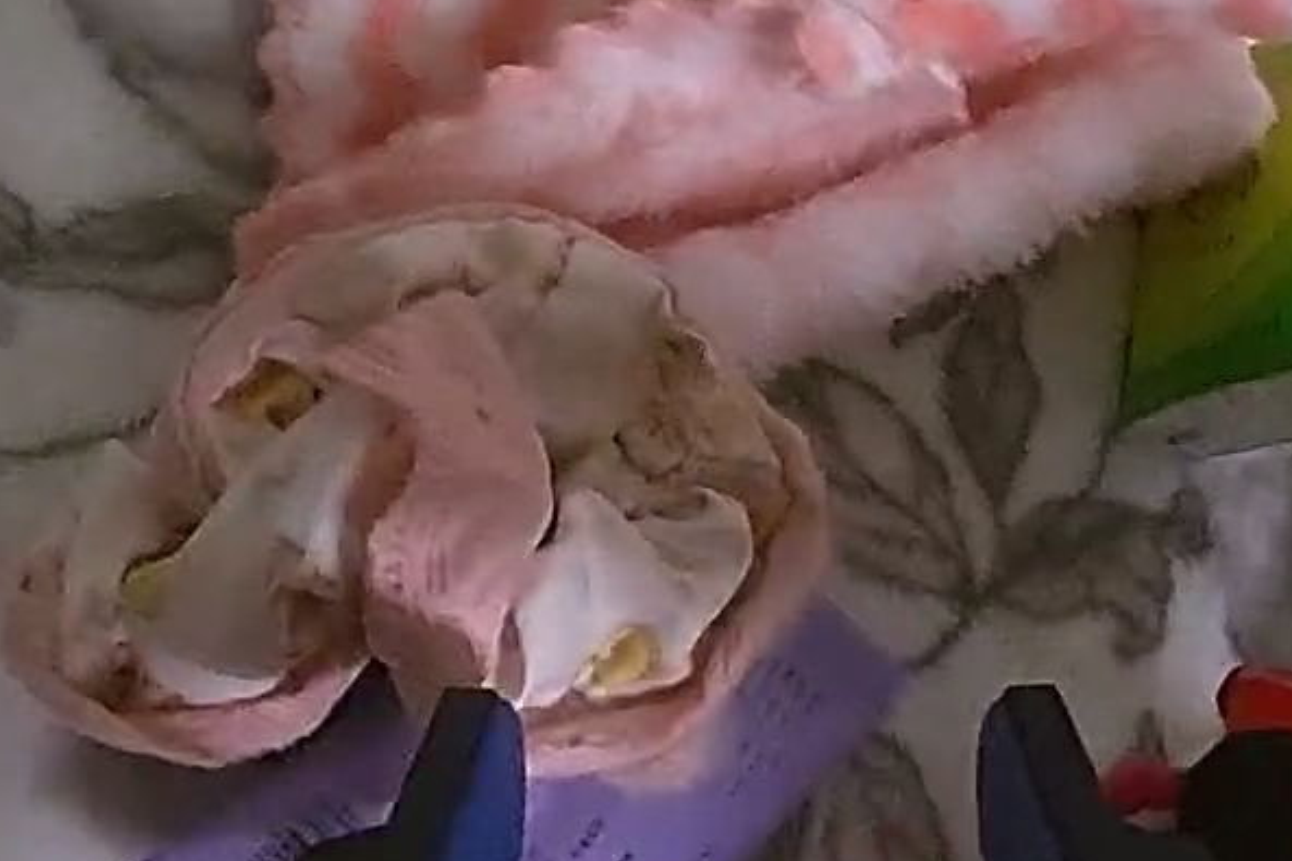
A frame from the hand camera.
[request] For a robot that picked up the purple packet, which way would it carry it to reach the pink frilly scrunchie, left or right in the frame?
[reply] left
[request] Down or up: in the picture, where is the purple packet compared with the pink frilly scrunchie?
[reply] down
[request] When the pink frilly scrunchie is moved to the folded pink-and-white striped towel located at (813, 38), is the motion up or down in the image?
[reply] up
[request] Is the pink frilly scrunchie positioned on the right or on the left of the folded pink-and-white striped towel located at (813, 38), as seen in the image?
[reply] left
